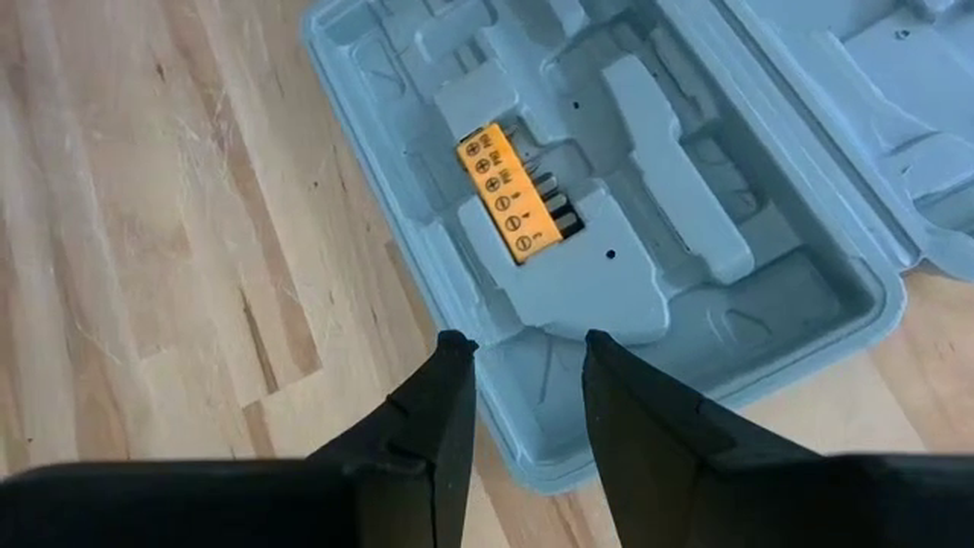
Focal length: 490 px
What's the range from the camera to the tool case near 741,128? Report lengths in m. Leave out the unit. 0.145
Does the end effector have to travel left to line up with the tool case near 741,128? Return a boolean. false
Where is the tool case near 741,128 vertically relative to where my hand is pointing, in the wrist camera image? Report lengths in m. Leave out the unit. Count up as positive. +0.046
